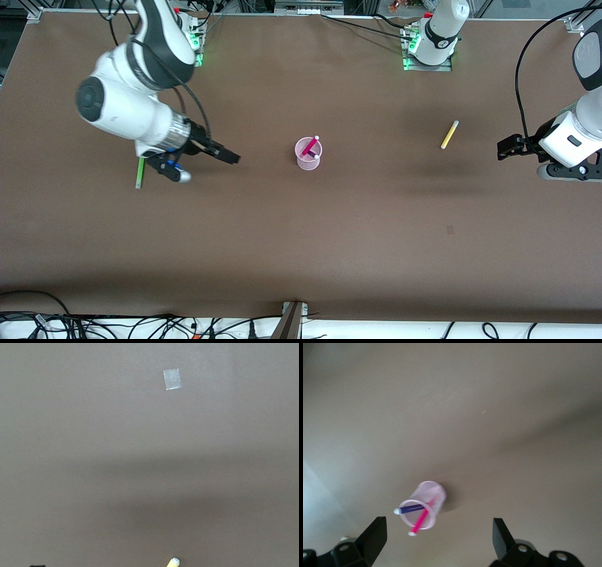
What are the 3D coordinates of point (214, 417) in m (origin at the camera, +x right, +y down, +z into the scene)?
(0.101, -0.060, 0.498)

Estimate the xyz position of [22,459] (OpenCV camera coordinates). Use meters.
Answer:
(-0.209, 0.007, 0.538)

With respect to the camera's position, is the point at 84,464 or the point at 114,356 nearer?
the point at 114,356

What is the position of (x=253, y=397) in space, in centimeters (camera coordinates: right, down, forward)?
(16.0, -8.8, 48.7)

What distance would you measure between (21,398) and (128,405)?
0.174 meters

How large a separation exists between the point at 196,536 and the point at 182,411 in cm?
20.7

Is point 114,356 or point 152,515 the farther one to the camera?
point 152,515

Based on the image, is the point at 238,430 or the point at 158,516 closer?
the point at 238,430

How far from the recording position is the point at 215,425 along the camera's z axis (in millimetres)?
499

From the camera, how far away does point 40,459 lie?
535 millimetres

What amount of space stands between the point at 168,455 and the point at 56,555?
10.33 inches

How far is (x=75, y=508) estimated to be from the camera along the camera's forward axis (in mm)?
544

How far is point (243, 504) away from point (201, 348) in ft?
0.839

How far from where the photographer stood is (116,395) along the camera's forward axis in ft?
1.660

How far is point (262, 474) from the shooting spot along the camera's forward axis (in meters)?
0.506

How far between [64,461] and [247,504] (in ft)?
1.011

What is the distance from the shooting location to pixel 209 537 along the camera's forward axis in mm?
531

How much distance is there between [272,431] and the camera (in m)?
0.493

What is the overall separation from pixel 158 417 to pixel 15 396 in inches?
9.15

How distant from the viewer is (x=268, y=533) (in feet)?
1.708

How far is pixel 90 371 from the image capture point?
1.651 ft
